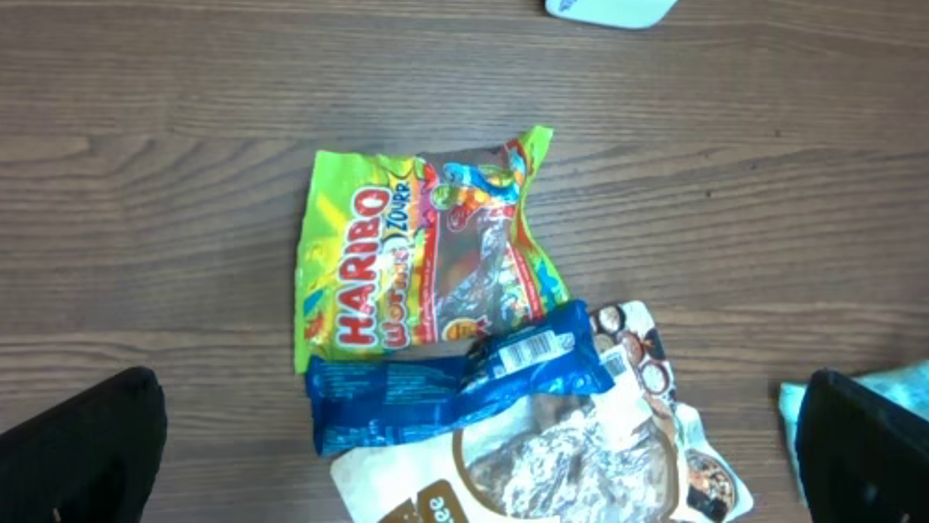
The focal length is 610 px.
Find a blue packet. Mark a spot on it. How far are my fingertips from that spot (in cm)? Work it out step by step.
Where the fingertips would meet: at (466, 403), depth: about 9.5 cm
Blue packet: at (386, 403), depth: about 36.0 cm
Ahead = object depth - fingertip depth = 36.0 - 9.5 = 26.5 cm
Right of the fingertips: about -5.0 cm
Down from the fingertips: about 9.3 cm
Distance = sqrt(ahead^2 + right^2 + down^2) = sqrt(26.5^2 + (-5.0)^2 + 9.3^2) = 28.5 cm
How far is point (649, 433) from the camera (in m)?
0.384
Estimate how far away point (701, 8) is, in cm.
47.3
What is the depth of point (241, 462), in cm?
37.1
